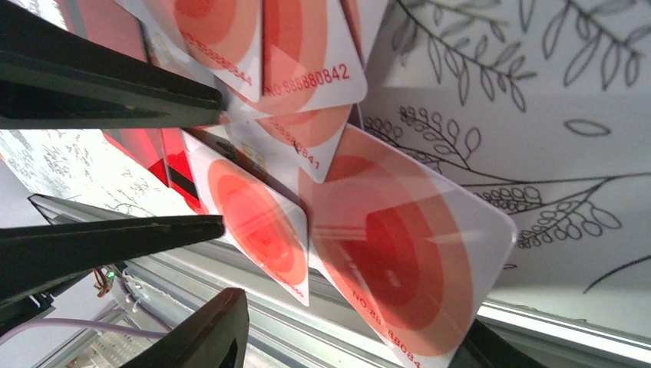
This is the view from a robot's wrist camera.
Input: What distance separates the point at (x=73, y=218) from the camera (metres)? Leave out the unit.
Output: 0.419
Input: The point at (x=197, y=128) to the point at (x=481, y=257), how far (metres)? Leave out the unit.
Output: 0.100
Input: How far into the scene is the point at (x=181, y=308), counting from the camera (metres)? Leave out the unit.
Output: 0.305
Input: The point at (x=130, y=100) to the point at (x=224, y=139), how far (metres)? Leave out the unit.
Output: 0.033
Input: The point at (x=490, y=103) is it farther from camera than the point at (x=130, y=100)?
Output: No
